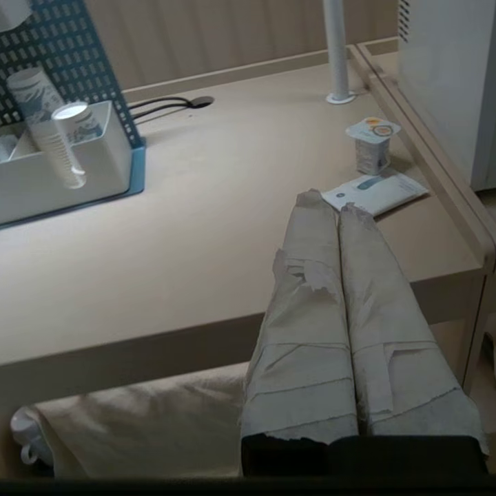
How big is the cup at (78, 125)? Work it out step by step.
Actual span ≈ 6.0 cm
Edge pixels: (66, 104), (86, 140)
Apparent span = sqrt((86 - 66)^2 + (140 - 104)^2) = 41 px
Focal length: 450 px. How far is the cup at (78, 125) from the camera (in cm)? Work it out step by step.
Depth = focal length * actual span / apparent span = 450 * 6.0 / 41 = 65.9 cm
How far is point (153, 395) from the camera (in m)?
0.830
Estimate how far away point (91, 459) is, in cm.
86.0
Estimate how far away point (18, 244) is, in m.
0.674
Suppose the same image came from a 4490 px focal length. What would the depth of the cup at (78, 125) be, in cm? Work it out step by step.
Depth = focal length * actual span / apparent span = 4490 * 6.0 / 41 = 657.1 cm
